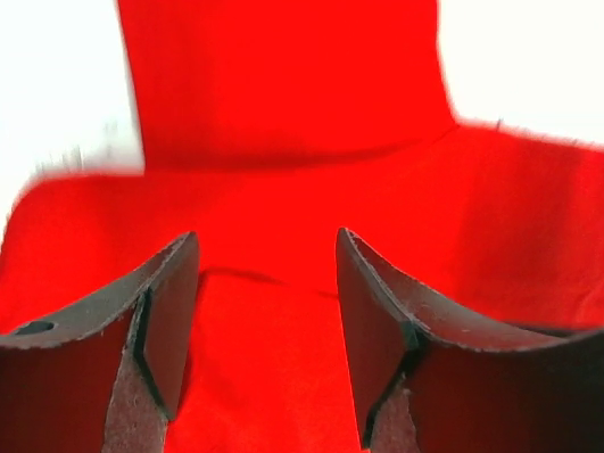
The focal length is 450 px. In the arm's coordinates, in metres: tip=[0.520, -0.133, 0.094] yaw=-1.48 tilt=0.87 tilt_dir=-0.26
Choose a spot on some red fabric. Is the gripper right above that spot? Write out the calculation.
Red fabric: pixel (280, 27)
Spot straight below the gripper: (213, 214)
Error right in the image: about 0.036 m
Error up in the image: about 0.091 m
Image right, in the arm's axes = (cos(yaw), sin(yaw)) = (cos(-1.48), sin(-1.48)) = (0.091, -0.996)
Image up, in the arm's axes = (-sin(yaw), cos(yaw)) = (0.996, 0.091)
Move = error right * image right + error up * image up = 0.036 * (0.091, -0.996) + 0.091 * (0.996, 0.091) = (0.094, -0.028) m
New position = tip + move = (0.520, -0.133) + (0.094, -0.028) = (0.614, -0.161) m
Distance to move = sqrt(0.094^2 + (-0.028)^2) = 0.098 m
Lined up (within 0.02 m)? 0.098 >= 0.02, so no
